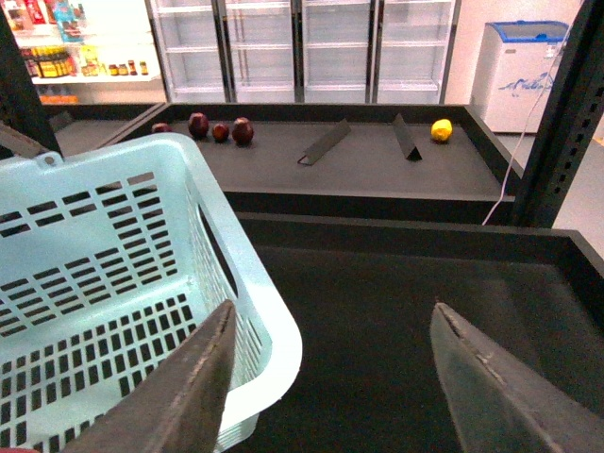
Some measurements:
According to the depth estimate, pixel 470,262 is 30.4 inches from the camera.
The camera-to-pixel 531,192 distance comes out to 29.8 inches.
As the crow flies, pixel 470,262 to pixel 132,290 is 25.0 inches.
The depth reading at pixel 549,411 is 2.5 inches.
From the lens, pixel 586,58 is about 24.0 inches away.
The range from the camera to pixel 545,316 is 25.5 inches.
